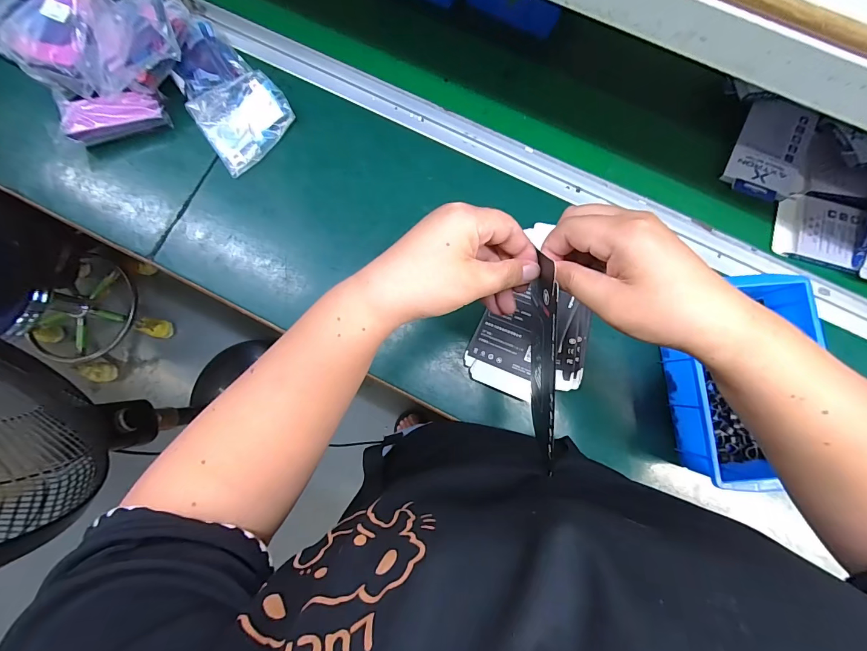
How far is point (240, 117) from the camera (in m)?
0.444
